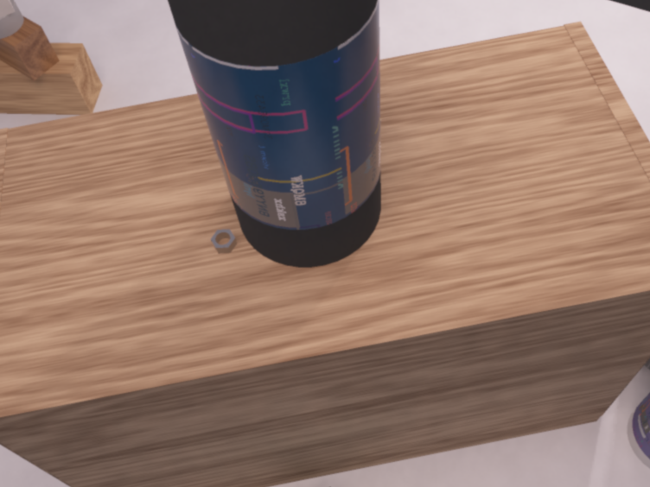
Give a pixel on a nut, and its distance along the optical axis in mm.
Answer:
[221,236], 411 mm

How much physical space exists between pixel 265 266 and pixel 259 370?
0.063 metres

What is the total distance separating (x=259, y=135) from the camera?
0.304 metres

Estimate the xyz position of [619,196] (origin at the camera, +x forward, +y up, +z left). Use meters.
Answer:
(0.409, 0.028, -0.174)

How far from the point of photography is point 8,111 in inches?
32.80

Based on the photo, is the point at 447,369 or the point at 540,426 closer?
the point at 447,369

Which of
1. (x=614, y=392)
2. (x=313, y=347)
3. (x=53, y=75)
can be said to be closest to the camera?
(x=313, y=347)

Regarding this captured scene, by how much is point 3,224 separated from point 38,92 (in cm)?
42.2

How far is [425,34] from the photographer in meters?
0.855

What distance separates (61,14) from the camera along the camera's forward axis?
3.051 ft

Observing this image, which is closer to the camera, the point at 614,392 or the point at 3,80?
the point at 614,392

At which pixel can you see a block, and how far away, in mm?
[23, 49], 736 mm

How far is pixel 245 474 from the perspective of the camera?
1.749 ft

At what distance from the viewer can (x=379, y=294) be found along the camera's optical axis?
0.386 meters

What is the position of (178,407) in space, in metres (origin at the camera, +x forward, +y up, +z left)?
(0.396, -0.095, 0.085)

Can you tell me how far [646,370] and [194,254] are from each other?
0.423 meters

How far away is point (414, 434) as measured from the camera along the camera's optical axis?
1.719ft

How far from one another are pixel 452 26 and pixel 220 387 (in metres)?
0.630

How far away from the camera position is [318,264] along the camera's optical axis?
1.302ft
